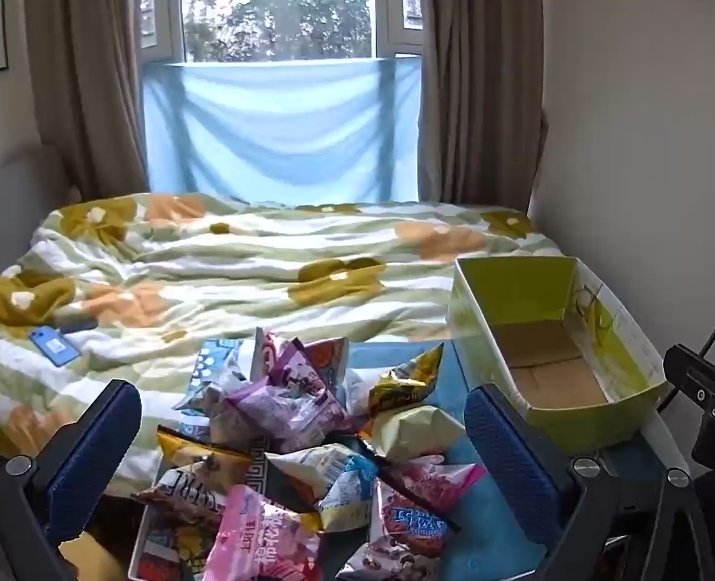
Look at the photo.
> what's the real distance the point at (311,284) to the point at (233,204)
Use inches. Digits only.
24.6
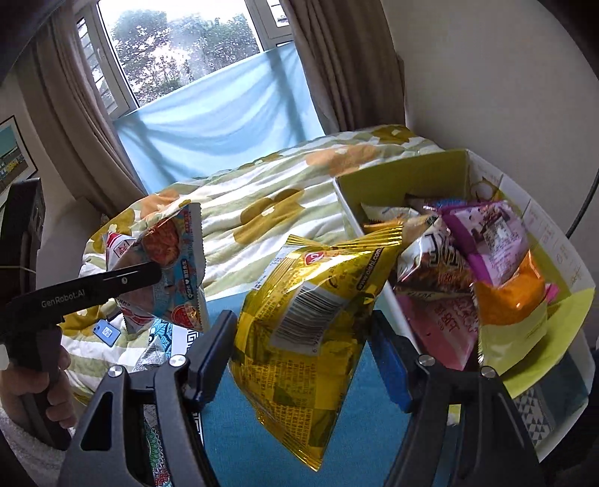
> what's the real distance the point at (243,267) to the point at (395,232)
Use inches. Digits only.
22.9
